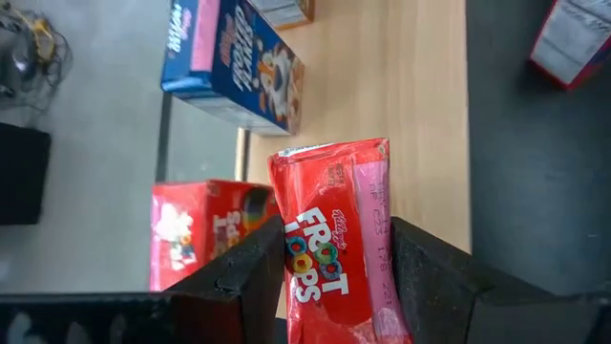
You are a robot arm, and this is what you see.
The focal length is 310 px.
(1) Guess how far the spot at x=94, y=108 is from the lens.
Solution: about 1.90 m
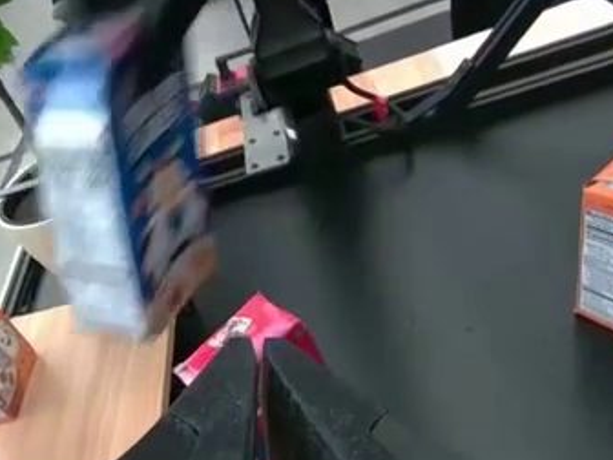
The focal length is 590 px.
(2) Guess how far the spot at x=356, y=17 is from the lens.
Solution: about 2.84 m
